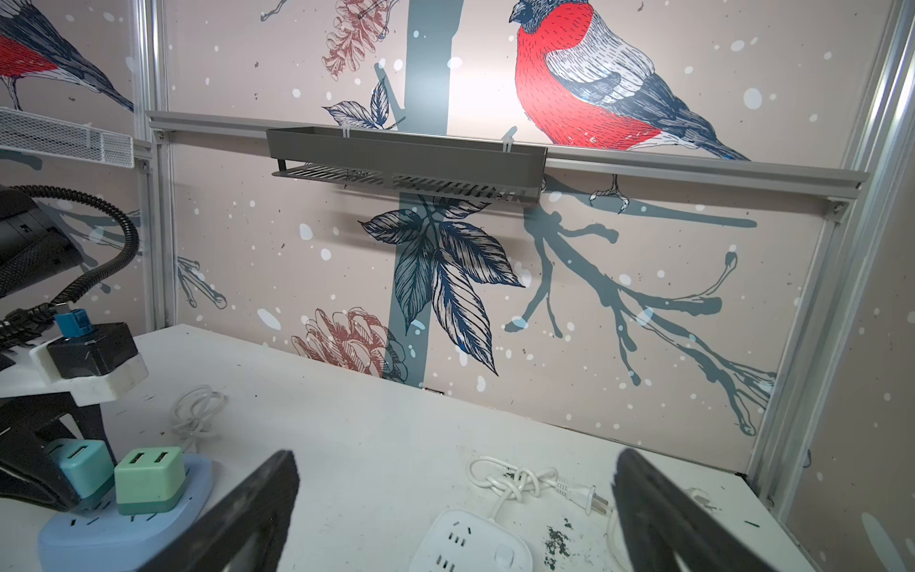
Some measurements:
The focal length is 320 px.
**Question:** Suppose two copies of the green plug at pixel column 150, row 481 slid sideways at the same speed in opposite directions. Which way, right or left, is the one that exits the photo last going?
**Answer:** right

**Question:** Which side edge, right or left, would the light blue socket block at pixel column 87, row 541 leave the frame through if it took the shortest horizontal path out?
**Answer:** left

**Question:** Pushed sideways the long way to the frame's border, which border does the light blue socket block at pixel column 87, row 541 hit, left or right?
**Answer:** right

